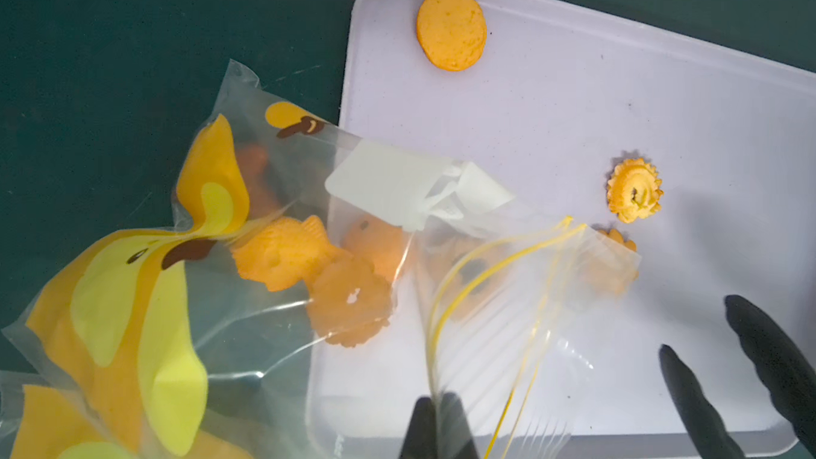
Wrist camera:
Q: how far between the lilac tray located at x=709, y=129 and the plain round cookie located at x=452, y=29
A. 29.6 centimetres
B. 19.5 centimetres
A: B
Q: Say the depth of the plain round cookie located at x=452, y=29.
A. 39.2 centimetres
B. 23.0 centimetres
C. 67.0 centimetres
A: B
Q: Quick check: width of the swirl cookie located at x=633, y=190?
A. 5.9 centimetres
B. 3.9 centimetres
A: B
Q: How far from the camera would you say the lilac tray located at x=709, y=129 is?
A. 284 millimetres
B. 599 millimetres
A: A
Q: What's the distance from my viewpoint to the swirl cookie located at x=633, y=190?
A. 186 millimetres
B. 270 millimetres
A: B
